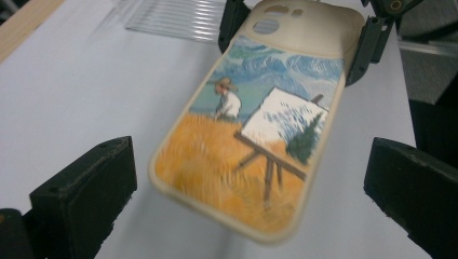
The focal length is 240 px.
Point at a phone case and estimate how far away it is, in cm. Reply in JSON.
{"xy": [236, 159], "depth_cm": 12.5}
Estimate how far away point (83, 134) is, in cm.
25.2
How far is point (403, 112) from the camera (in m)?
0.26
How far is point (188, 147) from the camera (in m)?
0.13
